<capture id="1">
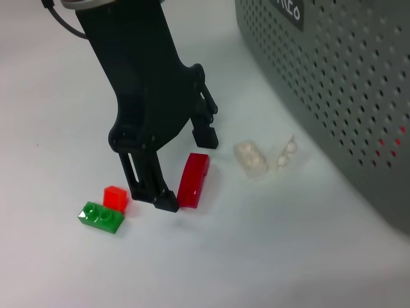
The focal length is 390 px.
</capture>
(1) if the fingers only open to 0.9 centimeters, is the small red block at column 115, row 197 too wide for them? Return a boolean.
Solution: True
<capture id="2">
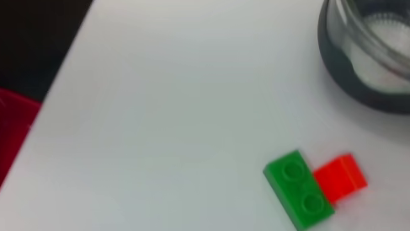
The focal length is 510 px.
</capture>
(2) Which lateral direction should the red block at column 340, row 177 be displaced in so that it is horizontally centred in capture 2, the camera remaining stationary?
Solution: Left
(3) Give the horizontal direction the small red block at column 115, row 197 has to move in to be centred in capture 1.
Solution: Right
